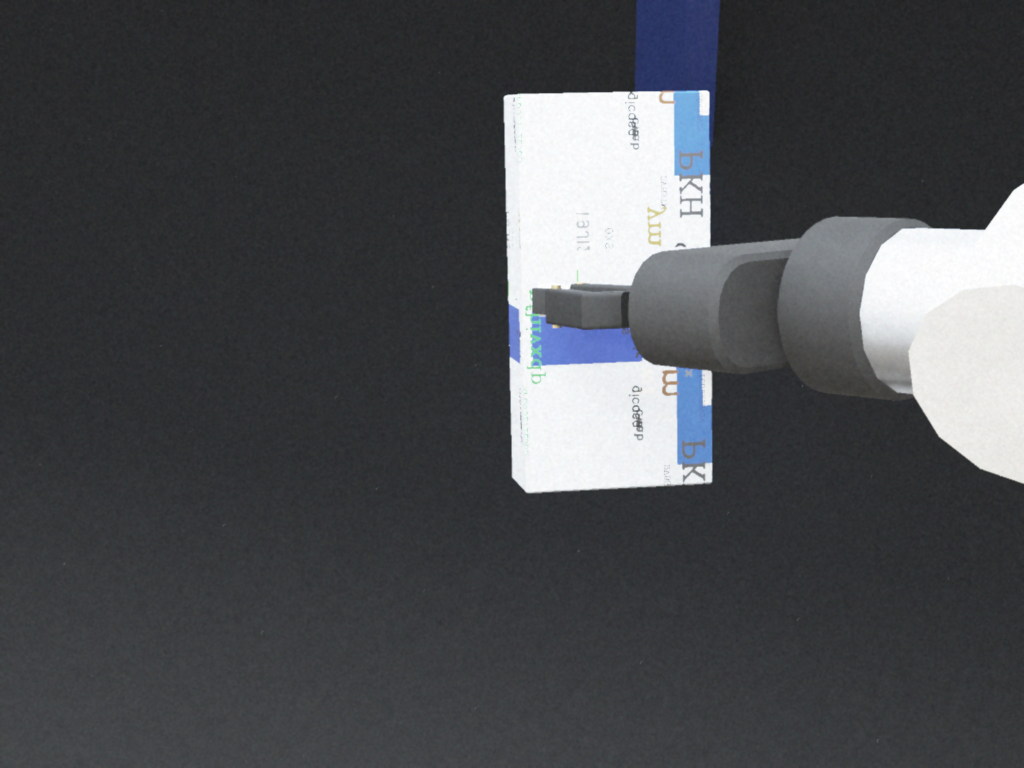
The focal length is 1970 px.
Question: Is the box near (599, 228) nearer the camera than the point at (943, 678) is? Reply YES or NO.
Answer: YES

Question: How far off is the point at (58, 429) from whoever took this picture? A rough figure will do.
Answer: From the viewpoint of this photo, the point at (58, 429) is 8 ft away.

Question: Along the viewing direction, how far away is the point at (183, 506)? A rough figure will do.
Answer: Along the camera's viewing axis, the point at (183, 506) is 8 ft out.

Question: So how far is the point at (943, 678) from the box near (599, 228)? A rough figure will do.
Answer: The Euclidean distance from the point at (943, 678) to the box near (599, 228) measures 4 ft.

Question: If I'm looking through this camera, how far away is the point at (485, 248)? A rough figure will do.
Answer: The point at (485, 248) lies at roughly 9 ft from the camera.

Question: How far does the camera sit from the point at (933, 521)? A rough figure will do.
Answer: The estimated depth of the point at (933, 521) from the camera is 7 ft.

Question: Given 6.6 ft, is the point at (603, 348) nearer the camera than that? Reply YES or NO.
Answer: YES

